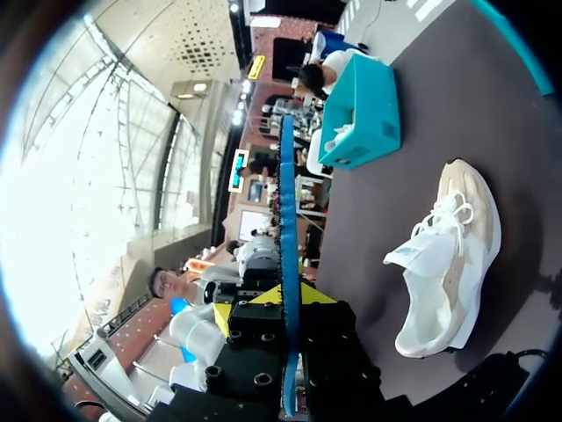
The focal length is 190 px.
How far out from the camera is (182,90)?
4.163 meters

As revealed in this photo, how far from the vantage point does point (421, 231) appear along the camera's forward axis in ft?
0.660

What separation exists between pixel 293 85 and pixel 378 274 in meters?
5.131

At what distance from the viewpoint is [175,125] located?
4790 millimetres

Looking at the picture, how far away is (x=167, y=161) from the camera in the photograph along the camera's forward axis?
474.8 centimetres

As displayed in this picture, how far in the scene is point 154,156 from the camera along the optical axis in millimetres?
4185

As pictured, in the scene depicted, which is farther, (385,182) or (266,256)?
(385,182)

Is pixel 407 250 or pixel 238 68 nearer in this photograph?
pixel 407 250

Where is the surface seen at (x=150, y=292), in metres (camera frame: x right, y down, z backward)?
(-0.762, 0.406, -0.706)

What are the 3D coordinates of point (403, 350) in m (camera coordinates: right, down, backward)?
(0.136, 0.166, -0.153)

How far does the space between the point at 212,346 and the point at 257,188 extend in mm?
6239

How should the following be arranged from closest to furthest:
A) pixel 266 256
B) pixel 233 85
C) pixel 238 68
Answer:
pixel 266 256 < pixel 238 68 < pixel 233 85

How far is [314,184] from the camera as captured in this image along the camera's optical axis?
284.3 centimetres

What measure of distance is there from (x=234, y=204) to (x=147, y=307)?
4.622 metres

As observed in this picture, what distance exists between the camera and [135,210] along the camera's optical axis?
3.600m

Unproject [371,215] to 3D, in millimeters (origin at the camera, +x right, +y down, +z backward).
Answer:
(236, -1, -524)

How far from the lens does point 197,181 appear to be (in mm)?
5865

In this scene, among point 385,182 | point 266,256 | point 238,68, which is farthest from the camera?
point 238,68

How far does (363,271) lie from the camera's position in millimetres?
518

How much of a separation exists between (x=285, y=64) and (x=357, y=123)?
5.967m

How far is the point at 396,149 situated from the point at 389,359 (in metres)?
0.521

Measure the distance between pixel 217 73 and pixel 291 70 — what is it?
7.950 ft
